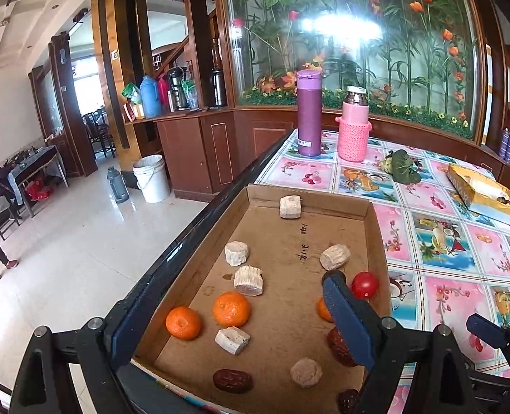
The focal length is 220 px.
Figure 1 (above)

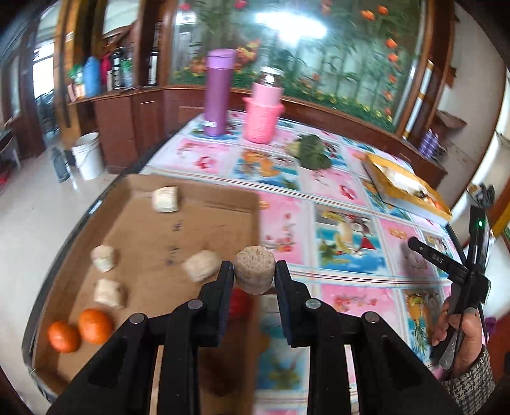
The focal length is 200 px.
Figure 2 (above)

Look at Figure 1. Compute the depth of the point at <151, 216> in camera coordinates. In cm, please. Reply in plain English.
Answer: Roughly 170.1 centimeters from the viewpoint.
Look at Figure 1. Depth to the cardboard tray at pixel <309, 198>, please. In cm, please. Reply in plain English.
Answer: Estimated at 33.6 centimeters.
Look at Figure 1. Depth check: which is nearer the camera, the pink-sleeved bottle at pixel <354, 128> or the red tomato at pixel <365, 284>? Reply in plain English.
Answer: Closer: the red tomato
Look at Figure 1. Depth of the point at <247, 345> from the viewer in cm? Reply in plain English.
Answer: It's about 17.7 centimeters away.
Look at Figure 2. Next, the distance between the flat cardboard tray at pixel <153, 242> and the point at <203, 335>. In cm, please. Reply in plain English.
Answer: The distance is about 18.8 centimeters.
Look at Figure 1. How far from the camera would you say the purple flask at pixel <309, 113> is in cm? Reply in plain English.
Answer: Looks like 49.6 centimeters.
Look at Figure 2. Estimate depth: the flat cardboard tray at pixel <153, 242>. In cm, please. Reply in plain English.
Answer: Its depth is about 21.7 centimeters.
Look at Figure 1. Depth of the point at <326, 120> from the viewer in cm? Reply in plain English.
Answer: About 125.2 centimeters from the camera.
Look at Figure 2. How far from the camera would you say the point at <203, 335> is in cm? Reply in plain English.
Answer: 6.1 centimeters or so.
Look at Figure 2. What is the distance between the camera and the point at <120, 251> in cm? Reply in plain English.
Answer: Roughly 19.7 centimeters from the viewpoint.
